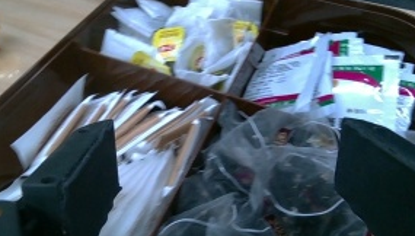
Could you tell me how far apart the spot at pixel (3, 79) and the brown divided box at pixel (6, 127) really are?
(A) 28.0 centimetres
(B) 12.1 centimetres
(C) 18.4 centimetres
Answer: (B)
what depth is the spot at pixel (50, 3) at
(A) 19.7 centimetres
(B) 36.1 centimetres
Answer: (B)
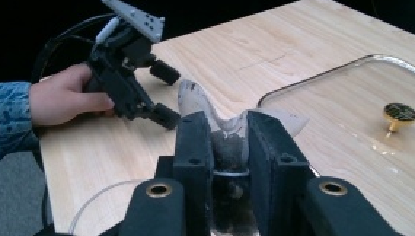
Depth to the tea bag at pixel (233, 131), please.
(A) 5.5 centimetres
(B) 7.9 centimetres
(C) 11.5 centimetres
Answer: (C)
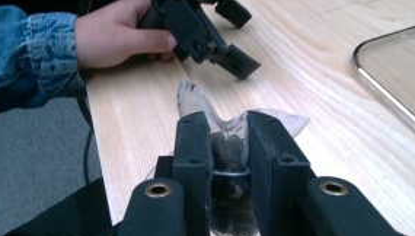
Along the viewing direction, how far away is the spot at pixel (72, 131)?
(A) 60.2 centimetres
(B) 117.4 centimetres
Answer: (B)
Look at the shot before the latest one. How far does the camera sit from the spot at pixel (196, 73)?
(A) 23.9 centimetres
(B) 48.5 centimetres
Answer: (B)
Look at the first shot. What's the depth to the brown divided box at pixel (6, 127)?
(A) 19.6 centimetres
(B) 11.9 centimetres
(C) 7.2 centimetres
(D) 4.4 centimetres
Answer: (A)
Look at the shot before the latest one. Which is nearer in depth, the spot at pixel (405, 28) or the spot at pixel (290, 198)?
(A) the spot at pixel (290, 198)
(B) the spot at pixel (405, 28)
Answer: (A)
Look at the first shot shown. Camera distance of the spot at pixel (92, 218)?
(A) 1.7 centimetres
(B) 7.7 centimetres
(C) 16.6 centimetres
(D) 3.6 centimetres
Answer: (B)
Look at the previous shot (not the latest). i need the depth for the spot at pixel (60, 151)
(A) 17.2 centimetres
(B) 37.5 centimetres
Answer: (B)
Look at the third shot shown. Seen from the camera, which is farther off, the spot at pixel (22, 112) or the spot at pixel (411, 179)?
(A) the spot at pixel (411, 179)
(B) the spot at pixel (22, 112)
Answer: (B)
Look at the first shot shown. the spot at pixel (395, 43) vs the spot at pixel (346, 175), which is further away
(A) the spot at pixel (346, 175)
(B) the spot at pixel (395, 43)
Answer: (B)
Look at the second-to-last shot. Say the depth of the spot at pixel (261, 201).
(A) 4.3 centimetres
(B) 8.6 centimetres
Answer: (B)
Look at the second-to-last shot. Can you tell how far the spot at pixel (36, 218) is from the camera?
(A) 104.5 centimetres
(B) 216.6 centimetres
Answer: (A)
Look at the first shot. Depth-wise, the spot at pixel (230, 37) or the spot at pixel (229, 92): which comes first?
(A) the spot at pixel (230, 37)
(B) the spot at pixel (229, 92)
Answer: (B)
